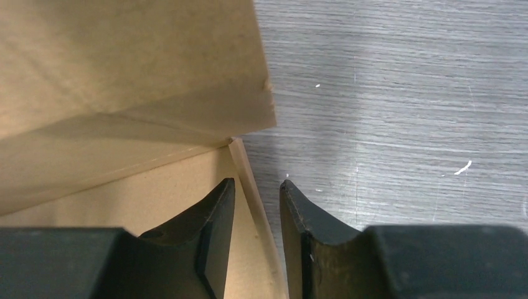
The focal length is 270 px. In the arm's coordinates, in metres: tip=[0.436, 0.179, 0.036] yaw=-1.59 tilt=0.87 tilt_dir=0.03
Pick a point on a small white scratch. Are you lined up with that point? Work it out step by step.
Small white scratch: pixel (464, 168)
Spot straight below the gripper: (257, 181)
Gap right in the picture ≈ 0.127 m
Gap up in the picture ≈ 0.008 m
Picture right, in the arm's axes = (cos(yaw), sin(yaw)) = (cos(-1.59), sin(-1.59)) = (-0.019, -1.000)
Picture up, in the arm's axes = (-sin(yaw), cos(yaw)) = (1.000, -0.019)
Move = gap right × picture right + gap up × picture up = 0.127 × (-0.019, -1.000) + 0.008 × (1.000, -0.019) = (0.006, -0.127) m
Target = tip + move = (0.436, 0.179) + (0.006, -0.127) = (0.442, 0.052) m
Distance to move = √(0.006² + (-0.127)²) = 0.127 m
Lined up (within 0.02 m)? 0.127 ≥ 0.02, so no
